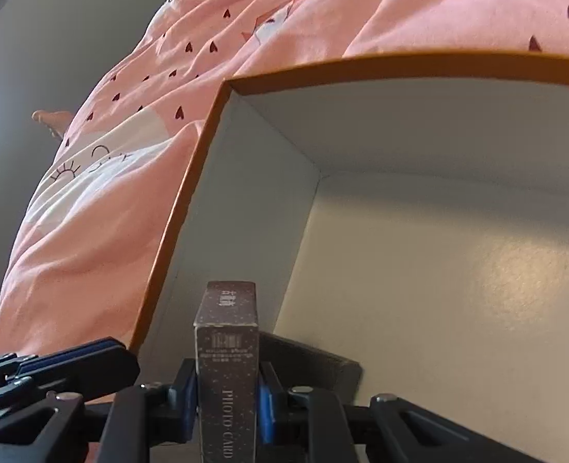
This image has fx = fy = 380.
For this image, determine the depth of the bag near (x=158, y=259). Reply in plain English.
I'd need a view that shows the bag, and this one doesn't.
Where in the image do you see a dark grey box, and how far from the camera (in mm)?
(x=313, y=359), 202mm
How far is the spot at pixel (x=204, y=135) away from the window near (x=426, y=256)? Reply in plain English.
I can't answer that: there isn't a window in the photo.
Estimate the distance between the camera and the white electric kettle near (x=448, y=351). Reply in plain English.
I can't answer that: there isn't a white electric kettle in the photo.
